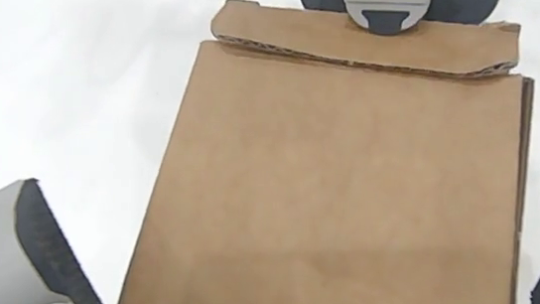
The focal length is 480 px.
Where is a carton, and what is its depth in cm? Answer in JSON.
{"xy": [332, 140], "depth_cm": 10.8}
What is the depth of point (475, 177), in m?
0.10
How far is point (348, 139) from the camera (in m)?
0.11
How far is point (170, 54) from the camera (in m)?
0.22
